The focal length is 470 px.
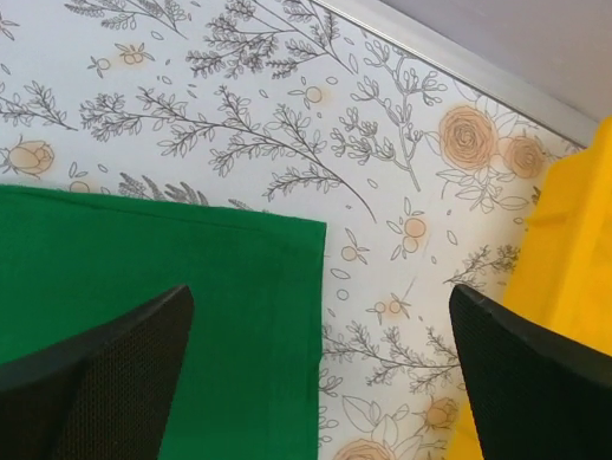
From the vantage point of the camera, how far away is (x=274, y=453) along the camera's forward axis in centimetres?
23.7

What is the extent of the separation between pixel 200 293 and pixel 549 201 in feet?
0.66

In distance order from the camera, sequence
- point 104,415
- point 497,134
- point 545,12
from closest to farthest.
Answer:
1. point 104,415
2. point 545,12
3. point 497,134

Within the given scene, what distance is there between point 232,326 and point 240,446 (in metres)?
0.06

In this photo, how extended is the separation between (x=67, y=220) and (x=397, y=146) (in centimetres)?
17.6

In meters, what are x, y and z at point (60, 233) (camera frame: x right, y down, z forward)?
(-0.116, 0.002, 0.223)

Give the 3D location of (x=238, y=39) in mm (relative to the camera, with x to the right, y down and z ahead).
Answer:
(-36, -102, 250)

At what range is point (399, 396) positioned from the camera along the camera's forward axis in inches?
10.01

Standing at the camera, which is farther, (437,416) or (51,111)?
(437,416)

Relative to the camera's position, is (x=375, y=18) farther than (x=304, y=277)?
Yes

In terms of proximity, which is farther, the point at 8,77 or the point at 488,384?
the point at 8,77

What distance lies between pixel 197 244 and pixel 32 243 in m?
0.07

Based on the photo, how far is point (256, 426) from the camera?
236 millimetres

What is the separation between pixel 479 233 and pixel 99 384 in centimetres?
23.3

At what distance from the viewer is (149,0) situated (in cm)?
24.2

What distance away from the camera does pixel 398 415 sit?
25.3cm

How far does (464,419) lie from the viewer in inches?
9.88

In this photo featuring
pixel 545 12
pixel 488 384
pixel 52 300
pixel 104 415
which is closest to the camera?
pixel 104 415

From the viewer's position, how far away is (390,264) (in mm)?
259

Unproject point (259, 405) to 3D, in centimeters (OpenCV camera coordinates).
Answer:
(-2.4, 9.0, 23.8)

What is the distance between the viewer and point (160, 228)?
0.767ft

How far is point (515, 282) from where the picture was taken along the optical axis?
26.4cm

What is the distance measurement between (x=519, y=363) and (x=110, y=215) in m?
0.20
